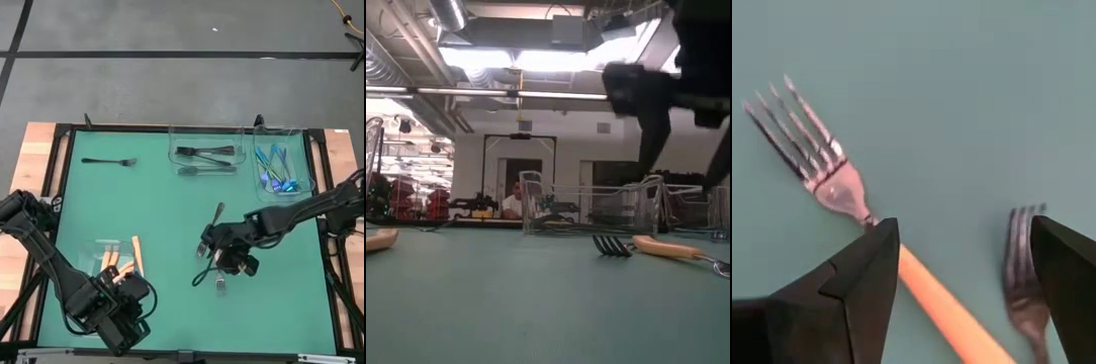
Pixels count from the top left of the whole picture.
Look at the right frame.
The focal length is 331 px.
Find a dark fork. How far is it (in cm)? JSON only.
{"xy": [1019, 265], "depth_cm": 18.2}
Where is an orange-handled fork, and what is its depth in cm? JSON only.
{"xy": [824, 166], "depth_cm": 16.4}
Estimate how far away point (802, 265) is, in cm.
15.5
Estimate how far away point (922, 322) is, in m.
0.167
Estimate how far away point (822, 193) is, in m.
0.162
